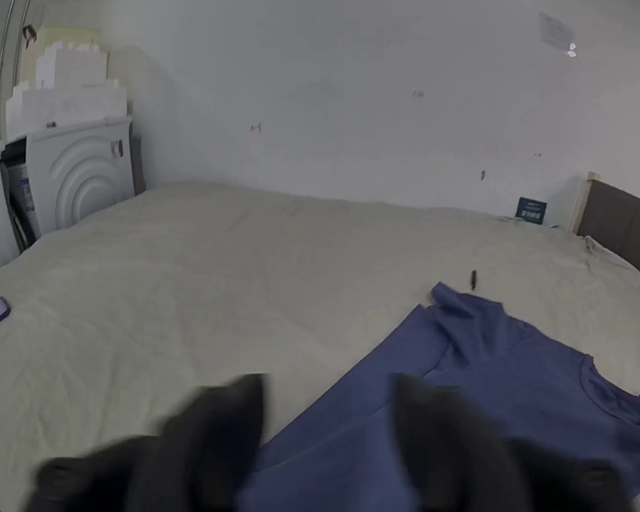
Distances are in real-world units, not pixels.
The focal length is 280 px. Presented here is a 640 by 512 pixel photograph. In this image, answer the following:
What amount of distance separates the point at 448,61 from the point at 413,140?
0.378 meters

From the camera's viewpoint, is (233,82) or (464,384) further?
(233,82)

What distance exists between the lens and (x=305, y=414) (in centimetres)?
26.9

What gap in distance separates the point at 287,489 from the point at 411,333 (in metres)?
0.276

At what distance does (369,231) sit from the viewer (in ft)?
2.503

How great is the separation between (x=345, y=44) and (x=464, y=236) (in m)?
0.847

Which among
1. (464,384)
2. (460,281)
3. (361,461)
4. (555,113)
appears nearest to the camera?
(361,461)

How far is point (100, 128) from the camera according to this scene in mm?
798

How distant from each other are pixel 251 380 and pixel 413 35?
122.1 cm

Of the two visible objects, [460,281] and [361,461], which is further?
[460,281]

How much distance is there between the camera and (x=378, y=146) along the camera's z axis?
103.4 centimetres

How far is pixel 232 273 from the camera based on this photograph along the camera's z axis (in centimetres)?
50.7

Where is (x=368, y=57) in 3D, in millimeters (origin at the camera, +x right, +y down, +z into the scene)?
(181, -771, 882)

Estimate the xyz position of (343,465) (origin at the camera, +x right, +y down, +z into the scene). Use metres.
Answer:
(0.021, 0.203, 0.217)

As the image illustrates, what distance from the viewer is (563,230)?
953mm

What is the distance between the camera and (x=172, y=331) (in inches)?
14.01

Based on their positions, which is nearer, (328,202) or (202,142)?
(328,202)

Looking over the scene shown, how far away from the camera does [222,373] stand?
30.8 centimetres

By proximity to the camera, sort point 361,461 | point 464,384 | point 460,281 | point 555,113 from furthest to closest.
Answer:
1. point 555,113
2. point 460,281
3. point 464,384
4. point 361,461

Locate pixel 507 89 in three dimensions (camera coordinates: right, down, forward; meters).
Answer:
(0.778, -0.700, 0.839)

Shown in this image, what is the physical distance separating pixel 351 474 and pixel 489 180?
1208 mm

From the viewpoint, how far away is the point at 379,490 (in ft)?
0.632

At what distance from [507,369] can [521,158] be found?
3.512 ft
